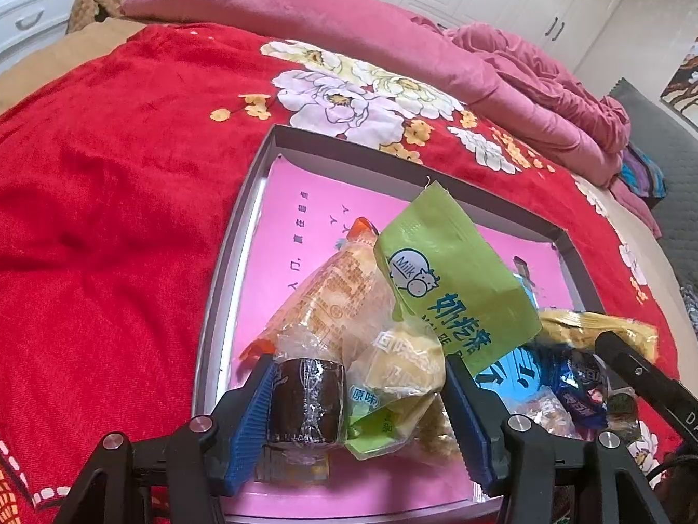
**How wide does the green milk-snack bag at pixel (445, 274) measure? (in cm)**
3.5 cm

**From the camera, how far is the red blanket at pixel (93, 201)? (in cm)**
13.2 cm

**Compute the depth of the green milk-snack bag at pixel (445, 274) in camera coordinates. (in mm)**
104 mm

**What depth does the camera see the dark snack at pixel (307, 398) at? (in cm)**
10.0 cm

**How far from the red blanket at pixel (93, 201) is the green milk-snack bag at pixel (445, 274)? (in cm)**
19.0 cm

